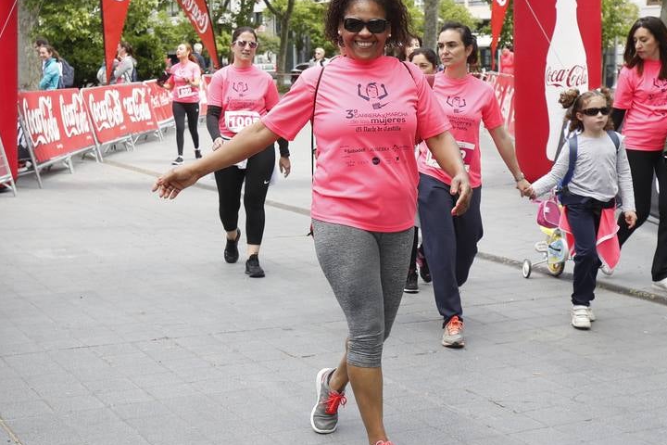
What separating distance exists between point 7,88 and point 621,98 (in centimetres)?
794

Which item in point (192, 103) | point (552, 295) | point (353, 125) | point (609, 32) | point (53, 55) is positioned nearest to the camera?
point (353, 125)

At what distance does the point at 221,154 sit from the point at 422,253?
3.96m

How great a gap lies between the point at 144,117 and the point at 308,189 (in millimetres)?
9099

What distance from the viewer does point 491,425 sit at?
5.13 metres

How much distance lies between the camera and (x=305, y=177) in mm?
15980

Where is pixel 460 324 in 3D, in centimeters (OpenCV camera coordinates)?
(72, 57, 657)

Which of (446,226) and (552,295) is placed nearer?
(446,226)

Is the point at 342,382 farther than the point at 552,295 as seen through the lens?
No

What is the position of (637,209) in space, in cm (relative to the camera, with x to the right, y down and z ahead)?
(209, -9, 797)

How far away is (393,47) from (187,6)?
2178cm

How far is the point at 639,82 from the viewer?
8.12m

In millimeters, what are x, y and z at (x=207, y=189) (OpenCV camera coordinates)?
(-1561, -410, 14512)

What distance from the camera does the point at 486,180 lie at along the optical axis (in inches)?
600

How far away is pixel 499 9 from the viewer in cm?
2054

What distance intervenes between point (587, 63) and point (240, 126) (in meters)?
5.05

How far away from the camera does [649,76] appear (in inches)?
319

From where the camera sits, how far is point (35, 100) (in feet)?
52.7

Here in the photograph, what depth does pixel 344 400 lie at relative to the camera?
5.19m

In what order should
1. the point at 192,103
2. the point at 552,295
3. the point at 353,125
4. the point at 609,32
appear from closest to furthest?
the point at 353,125 < the point at 552,295 < the point at 192,103 < the point at 609,32

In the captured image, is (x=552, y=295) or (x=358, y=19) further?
(x=552, y=295)

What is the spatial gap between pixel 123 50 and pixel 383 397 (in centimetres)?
2154

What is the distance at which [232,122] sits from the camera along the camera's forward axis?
361 inches
